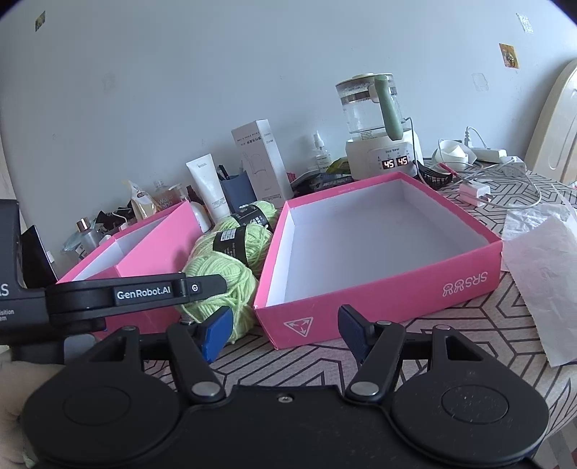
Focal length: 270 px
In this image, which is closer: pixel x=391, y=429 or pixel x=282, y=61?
pixel x=391, y=429
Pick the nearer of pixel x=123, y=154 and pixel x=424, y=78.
pixel x=424, y=78
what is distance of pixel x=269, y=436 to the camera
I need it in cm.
4.3 cm
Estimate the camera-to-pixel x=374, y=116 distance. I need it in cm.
45.8 cm
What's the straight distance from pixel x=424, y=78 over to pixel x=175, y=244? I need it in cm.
74.4 cm
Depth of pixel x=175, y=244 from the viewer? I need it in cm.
39.1 cm
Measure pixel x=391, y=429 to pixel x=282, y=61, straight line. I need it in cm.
75.8 cm
